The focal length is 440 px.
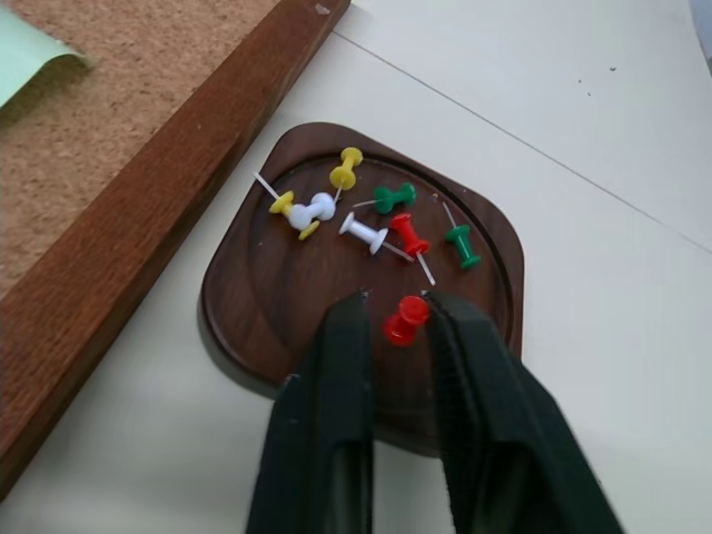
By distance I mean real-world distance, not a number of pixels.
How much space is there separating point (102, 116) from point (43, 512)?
0.09m

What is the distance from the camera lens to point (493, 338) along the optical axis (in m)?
0.07

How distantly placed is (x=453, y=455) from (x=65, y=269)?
8.2 cm

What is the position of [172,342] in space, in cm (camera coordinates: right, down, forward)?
(-4.0, 1.7, 9.8)

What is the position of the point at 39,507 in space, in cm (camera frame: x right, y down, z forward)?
(-5.3, 4.1, 7.4)

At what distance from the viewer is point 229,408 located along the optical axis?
0.10 meters

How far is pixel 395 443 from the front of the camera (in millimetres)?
102

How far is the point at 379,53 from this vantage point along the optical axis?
0.18 metres

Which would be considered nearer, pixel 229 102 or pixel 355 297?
pixel 355 297

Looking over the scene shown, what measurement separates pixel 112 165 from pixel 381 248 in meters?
0.07

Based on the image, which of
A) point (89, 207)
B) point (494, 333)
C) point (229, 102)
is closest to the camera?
point (494, 333)

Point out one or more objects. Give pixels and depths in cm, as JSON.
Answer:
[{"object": "red pushpin", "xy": [405, 318], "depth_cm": 10.0}, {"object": "small brown tray", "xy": [239, 324], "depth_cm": 10.2}]

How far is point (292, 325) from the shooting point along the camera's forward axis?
10.9cm

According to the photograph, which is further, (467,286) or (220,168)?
(467,286)

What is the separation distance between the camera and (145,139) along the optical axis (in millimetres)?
112

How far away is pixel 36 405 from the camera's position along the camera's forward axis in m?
0.07

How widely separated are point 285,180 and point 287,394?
2.92 inches

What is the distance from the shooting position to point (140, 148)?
10.9 cm
